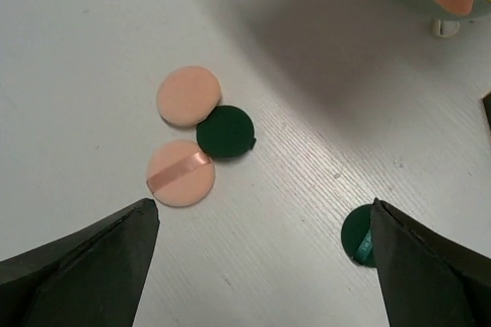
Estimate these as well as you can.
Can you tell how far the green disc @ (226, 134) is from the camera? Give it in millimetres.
351 mm

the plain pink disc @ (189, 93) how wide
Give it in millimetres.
60 mm

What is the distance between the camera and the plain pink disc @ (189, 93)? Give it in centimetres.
35.9 cm

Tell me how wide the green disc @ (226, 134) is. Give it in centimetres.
4.9 cm

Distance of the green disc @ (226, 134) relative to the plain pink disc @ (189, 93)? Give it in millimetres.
52 mm

